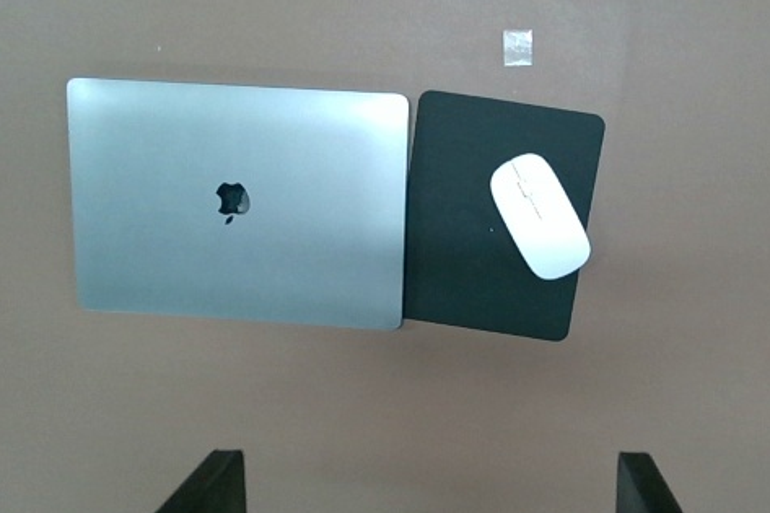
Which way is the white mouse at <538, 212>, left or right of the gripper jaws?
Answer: right
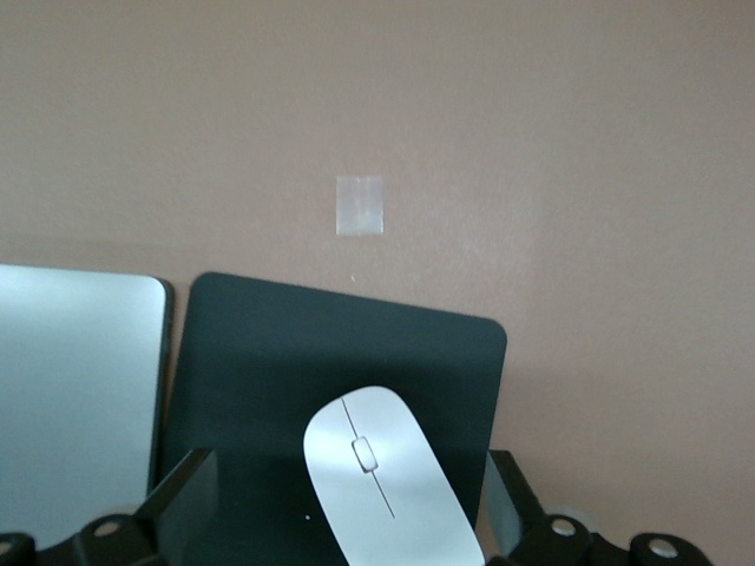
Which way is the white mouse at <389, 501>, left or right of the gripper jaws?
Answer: right
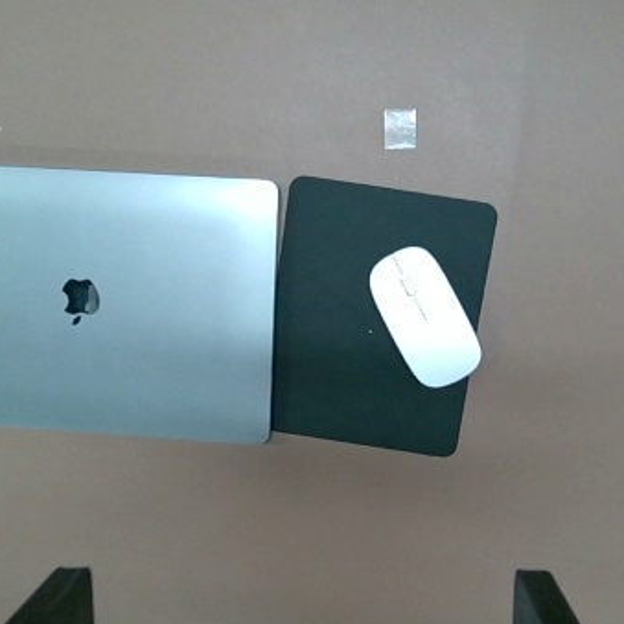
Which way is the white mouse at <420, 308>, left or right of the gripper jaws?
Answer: right
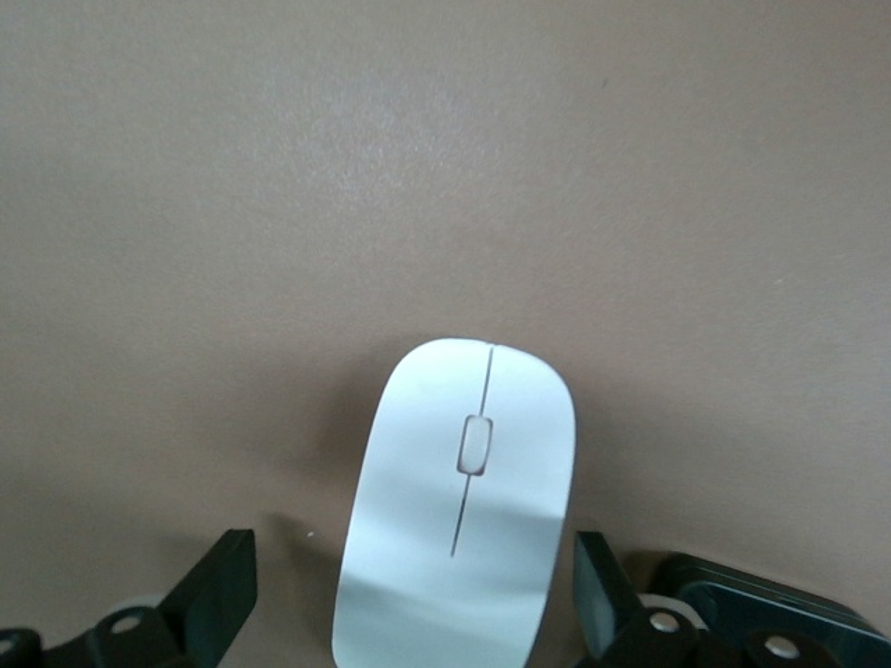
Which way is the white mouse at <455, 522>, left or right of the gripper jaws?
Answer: right
